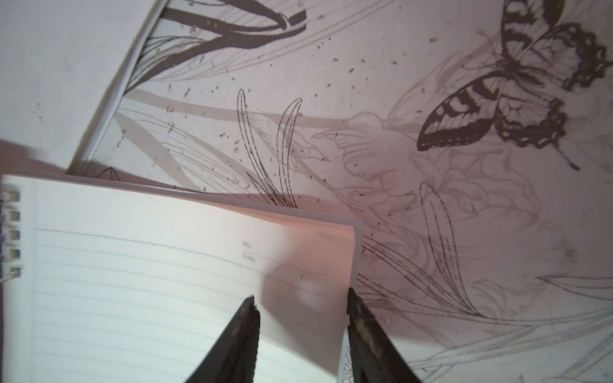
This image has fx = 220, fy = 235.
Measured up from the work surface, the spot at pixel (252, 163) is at 0.000 m.
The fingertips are 0.016 m off the work surface.
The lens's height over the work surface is 0.108 m.
